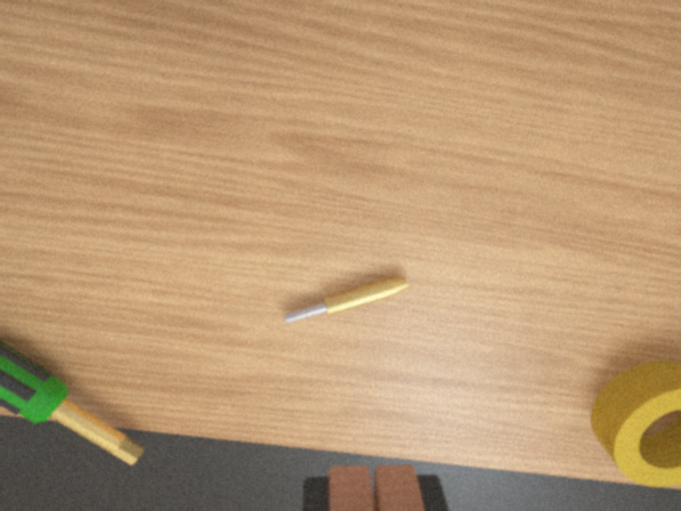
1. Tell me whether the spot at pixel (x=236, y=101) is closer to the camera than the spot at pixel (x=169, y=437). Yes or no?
Yes
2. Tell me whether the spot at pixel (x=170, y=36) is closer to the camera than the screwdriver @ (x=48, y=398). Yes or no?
Yes
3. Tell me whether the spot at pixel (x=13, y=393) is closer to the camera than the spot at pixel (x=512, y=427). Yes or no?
Yes
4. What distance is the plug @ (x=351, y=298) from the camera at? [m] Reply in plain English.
0.181 m.
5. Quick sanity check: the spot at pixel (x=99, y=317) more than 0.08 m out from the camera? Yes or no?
Yes
